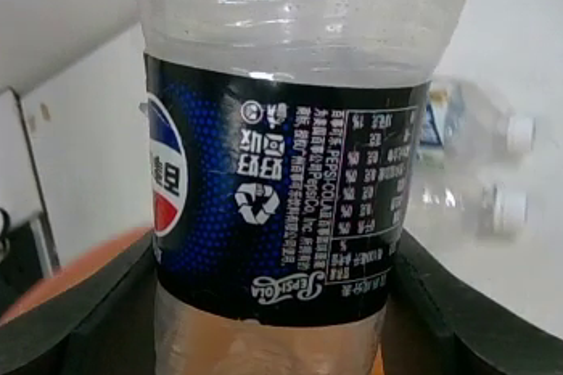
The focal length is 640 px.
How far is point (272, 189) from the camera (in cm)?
10.4
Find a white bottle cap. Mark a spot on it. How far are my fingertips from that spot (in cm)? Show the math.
Where the fingertips would meet: pixel (278, 236), depth ≈ 14.9 cm
White bottle cap: pixel (520, 129), depth ≈ 45.9 cm
Forward = object depth − fingertip depth = 45.9 − 14.9 = 31.0 cm
Right of the fingertips ≈ 16.4 cm
Down from the fingertips ≈ -3.7 cm
Distance = √(forward² + right² + down²) = √(31.0² + 16.4² + (-3.7)²) = 35.3 cm
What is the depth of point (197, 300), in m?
0.113
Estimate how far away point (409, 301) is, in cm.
9.9
